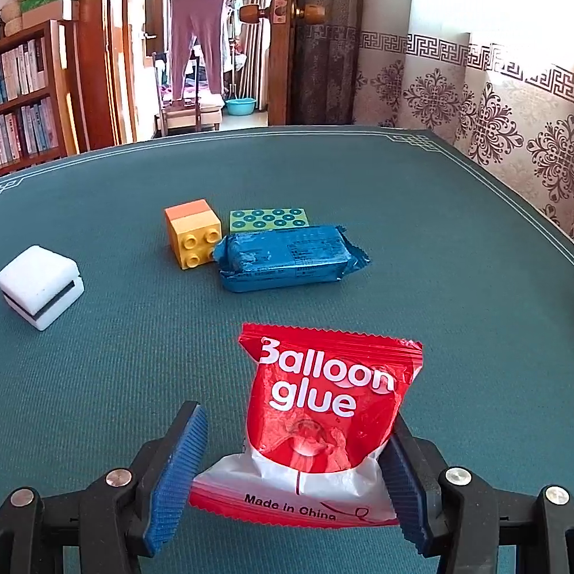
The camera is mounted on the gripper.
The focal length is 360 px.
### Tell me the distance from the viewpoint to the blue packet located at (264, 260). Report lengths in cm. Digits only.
21.9

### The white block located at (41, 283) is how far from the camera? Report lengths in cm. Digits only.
18.7

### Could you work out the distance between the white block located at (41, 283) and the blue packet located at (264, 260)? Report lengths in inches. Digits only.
5.9

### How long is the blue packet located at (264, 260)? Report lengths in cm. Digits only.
9.6

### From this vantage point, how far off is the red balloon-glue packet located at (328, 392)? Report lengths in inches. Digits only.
4.2

